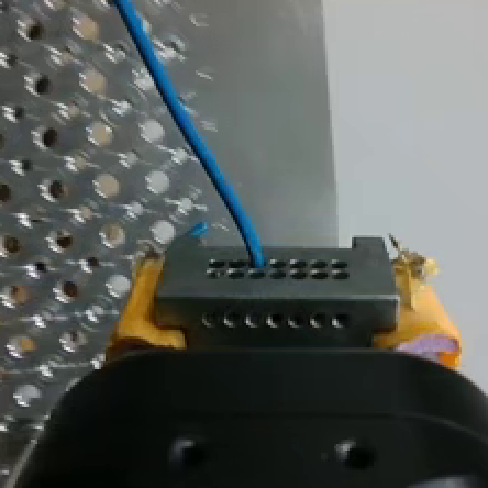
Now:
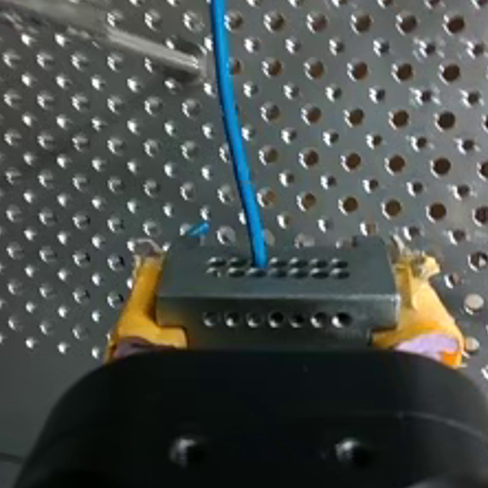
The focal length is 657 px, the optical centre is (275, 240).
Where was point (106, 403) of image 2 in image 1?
on the gripper
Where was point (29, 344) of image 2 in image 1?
out of view
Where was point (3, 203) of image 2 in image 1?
out of view
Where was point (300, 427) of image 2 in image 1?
on the gripper
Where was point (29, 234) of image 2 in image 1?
out of view
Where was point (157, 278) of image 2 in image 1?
on the gripper
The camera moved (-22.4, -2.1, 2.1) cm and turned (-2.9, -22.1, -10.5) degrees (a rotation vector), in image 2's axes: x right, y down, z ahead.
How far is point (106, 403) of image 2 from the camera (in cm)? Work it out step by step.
Match in image 1: it moves with the camera, so can't triangulate
Depth by eye ≈ 8.1 cm
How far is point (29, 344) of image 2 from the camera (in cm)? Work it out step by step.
Match in image 1: out of view, so can't triangulate
Depth by eye ≈ 36.6 cm
